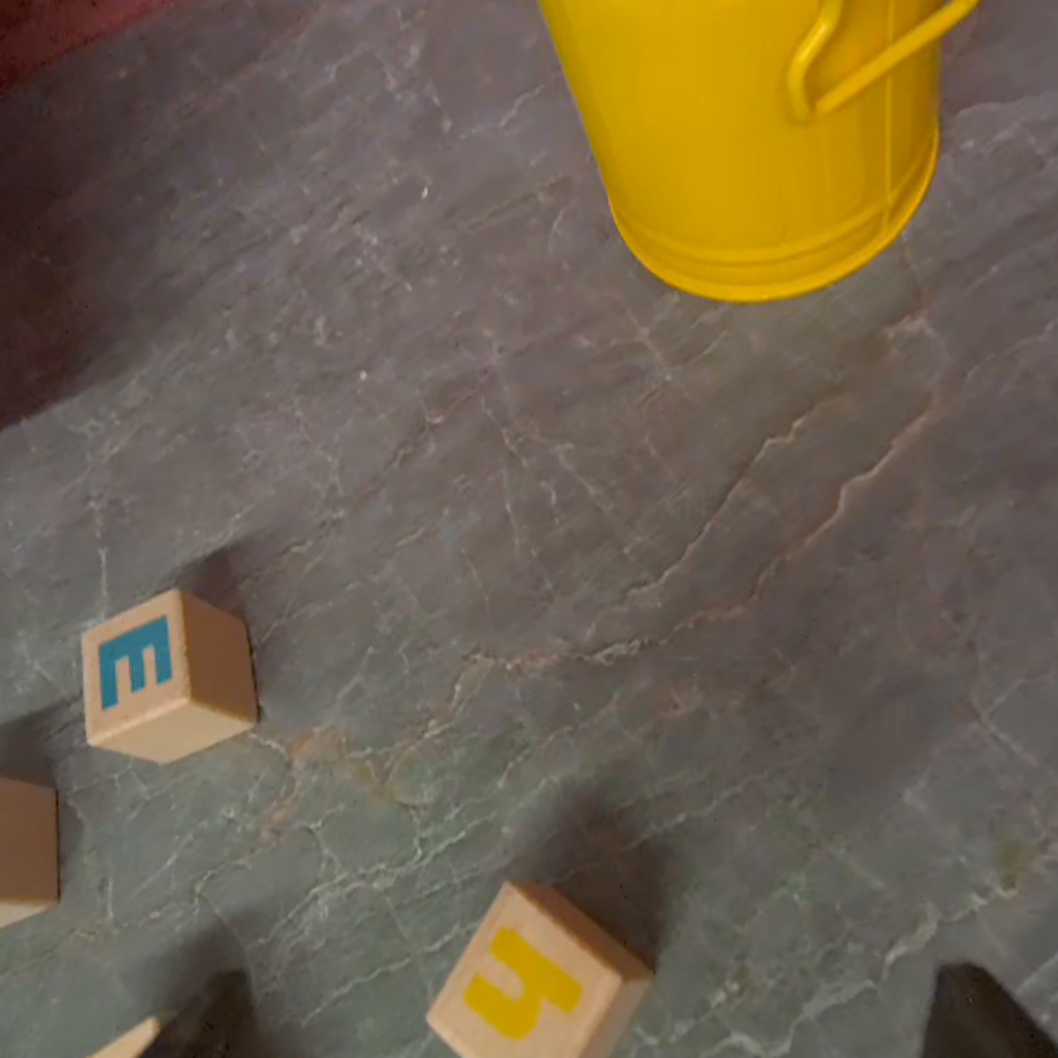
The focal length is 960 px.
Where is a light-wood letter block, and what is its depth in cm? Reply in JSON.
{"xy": [545, 990], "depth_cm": 17.8}
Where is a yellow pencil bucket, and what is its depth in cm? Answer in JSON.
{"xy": [753, 9], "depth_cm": 17.4}
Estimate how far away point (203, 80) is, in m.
0.36
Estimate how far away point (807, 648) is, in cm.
21.7
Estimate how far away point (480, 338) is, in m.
0.28
